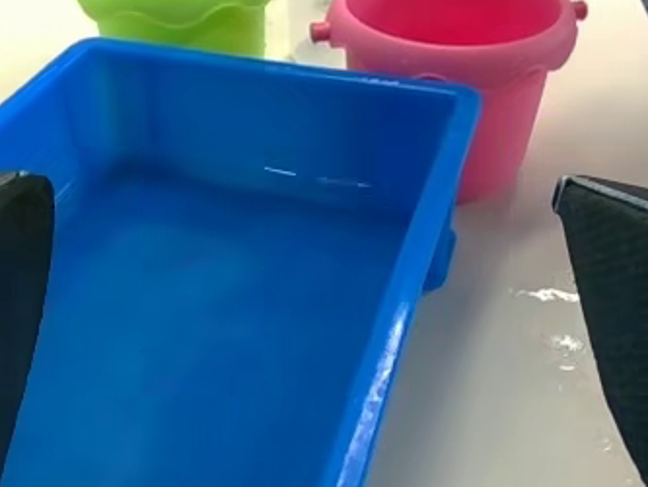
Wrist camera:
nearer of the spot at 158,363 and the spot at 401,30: The spot at 158,363.
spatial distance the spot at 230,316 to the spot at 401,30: 19 cm.
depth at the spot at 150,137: 37 cm.
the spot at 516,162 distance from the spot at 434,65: 8 cm.
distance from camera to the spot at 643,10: 55 cm.
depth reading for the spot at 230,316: 30 cm.
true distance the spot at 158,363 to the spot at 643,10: 44 cm.
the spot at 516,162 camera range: 38 cm.
